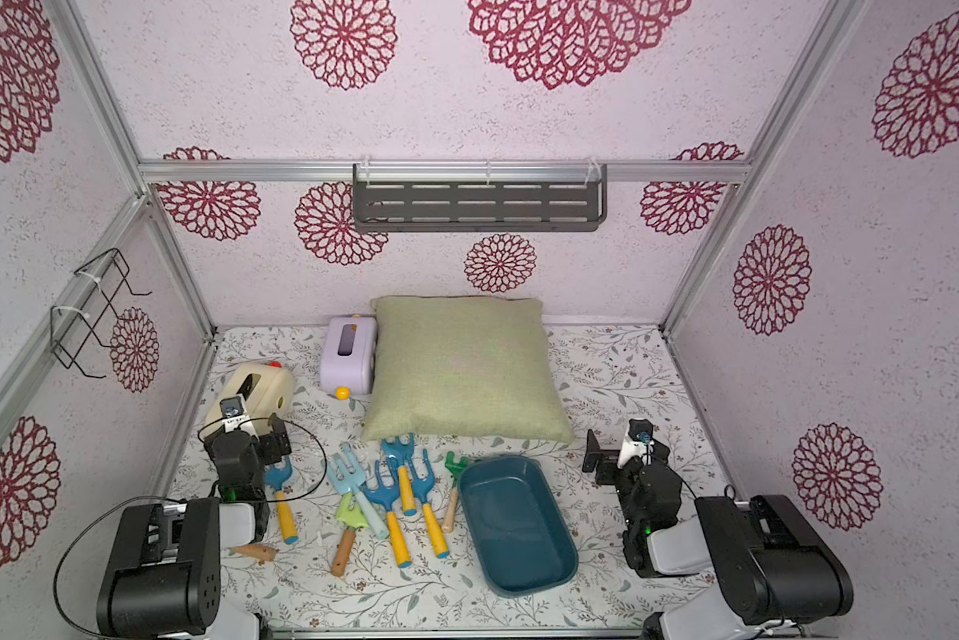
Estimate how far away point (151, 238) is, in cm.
103.4
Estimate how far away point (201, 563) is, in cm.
46.8
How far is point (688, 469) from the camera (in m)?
0.992
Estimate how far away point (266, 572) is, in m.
0.861
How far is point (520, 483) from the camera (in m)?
0.964
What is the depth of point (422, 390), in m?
0.957
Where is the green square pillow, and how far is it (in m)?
(458, 365), 0.982 m
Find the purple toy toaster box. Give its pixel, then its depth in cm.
(347, 367), 104.8 cm
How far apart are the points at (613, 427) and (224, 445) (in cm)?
78.5
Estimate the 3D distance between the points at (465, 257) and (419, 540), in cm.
64.1
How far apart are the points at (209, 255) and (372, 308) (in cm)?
39.3
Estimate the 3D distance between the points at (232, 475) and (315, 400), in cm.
39.1
